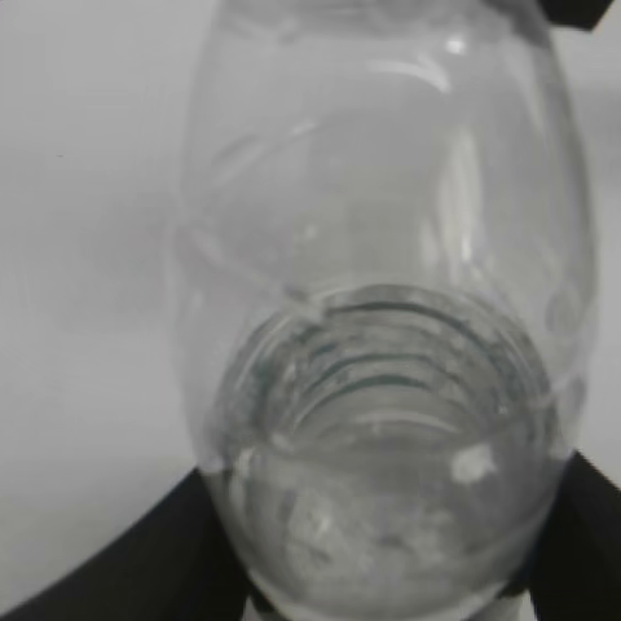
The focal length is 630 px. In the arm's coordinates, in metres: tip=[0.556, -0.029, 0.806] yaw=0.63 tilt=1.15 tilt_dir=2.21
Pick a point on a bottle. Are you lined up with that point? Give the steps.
Bottle: at (383, 277)
Spot straight below the gripper: (392, 587)
Offset right in the image ≈ -0.002 m
Offset up in the image ≈ 0.123 m
Image right, in the arm's axes = (cos(yaw), sin(yaw)) = (cos(0.63), sin(0.63)) = (0.808, 0.589)
Image up, in the arm's axes = (-sin(yaw), cos(yaw)) = (-0.589, 0.808)
Move = offset right × image right + offset up × image up = -0.002 × (0.808, 0.589) + 0.123 × (-0.589, 0.808) = (-0.074, 0.098) m
Goal = tip + move = (0.556, -0.029) + (-0.074, 0.098) = (0.482, 0.069) m
Length of the move = √((-0.074)² + 0.098²) = 0.123 m
Lined up (within 0.02 m)? 0.123 ≥ 0.02, so no
